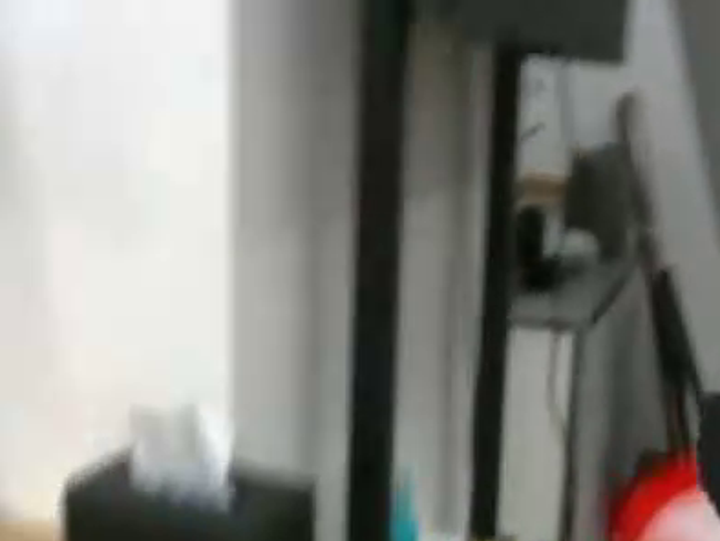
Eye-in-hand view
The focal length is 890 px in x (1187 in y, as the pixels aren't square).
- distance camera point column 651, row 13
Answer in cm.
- 278.2 cm
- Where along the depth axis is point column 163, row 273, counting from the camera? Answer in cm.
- 86.8 cm
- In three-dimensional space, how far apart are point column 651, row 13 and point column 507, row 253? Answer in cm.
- 157.2 cm
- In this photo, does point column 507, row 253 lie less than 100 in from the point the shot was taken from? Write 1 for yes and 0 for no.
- 1
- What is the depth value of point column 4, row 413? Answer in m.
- 0.965 m
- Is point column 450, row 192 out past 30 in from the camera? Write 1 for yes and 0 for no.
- 1
